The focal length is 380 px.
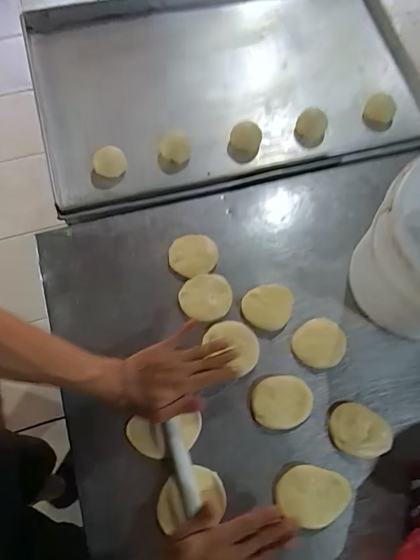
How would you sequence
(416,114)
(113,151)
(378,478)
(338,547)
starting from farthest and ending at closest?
(416,114)
(113,151)
(378,478)
(338,547)

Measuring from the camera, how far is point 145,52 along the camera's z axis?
0.807 metres

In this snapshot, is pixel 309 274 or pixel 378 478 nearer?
pixel 378 478

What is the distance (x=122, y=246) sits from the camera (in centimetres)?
60.7

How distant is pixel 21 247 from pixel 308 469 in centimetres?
144.0

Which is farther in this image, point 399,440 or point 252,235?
point 252,235

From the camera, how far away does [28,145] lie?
66.90 inches

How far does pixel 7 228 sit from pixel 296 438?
155.3 cm

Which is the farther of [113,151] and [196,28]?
[196,28]

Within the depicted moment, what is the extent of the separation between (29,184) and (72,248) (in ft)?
4.077

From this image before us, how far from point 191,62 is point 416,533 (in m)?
0.861

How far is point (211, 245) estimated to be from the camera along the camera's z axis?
0.597m

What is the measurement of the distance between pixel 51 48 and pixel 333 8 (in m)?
0.562

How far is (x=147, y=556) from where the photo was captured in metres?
0.416

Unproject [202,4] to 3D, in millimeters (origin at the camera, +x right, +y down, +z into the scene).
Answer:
(-18, -545, 855)

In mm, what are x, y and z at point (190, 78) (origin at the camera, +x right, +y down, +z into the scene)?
(-40, -379, 796)

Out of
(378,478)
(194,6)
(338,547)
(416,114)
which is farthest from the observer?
(194,6)

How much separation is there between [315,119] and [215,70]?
22.7cm

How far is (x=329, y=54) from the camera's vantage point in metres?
0.815

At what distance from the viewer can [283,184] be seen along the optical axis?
0.684 metres

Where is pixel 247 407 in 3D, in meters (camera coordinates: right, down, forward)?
(0.053, 0.184, 0.519)

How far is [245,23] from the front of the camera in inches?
33.22

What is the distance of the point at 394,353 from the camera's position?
0.560 metres
